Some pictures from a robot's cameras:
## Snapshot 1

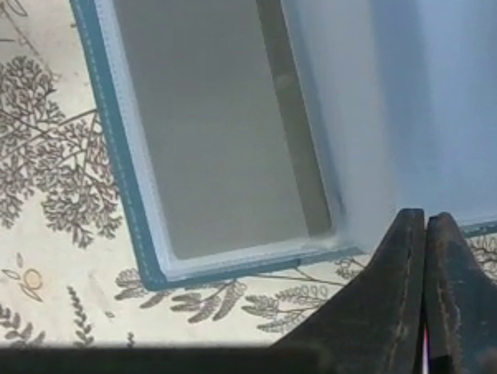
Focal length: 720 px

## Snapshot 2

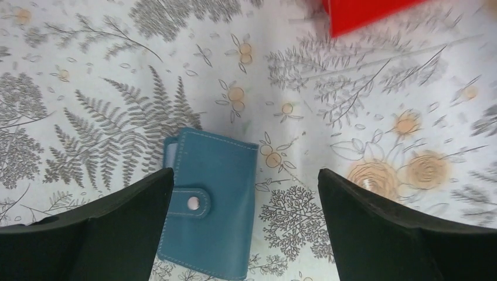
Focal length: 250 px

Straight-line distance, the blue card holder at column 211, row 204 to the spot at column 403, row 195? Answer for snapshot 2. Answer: around 146 millimeters
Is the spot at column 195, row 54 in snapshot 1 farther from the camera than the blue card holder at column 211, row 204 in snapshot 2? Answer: yes
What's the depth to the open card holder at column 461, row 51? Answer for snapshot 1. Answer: around 174 millimeters
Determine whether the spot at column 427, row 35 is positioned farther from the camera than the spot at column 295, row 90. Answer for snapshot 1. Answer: no
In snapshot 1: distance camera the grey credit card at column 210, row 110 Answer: around 222 millimeters
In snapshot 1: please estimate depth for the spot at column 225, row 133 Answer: around 221 millimeters
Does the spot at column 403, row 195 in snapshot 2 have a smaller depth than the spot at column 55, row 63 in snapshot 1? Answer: yes
